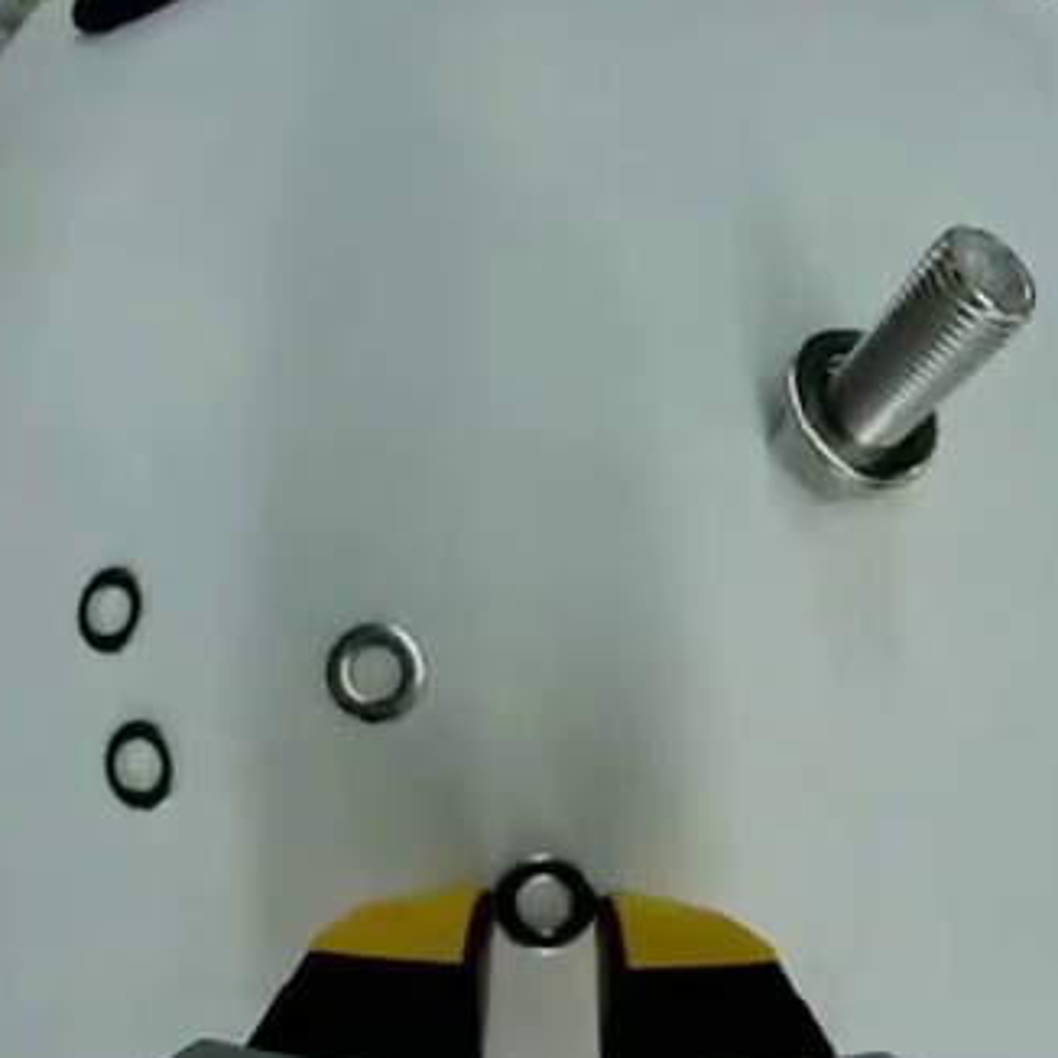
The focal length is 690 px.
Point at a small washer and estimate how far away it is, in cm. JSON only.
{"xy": [378, 634], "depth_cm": 13.5}
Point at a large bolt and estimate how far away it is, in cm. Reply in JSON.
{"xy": [861, 391], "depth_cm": 11.3}
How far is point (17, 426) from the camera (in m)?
0.147
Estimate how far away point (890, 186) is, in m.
0.163
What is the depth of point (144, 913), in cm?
12.2
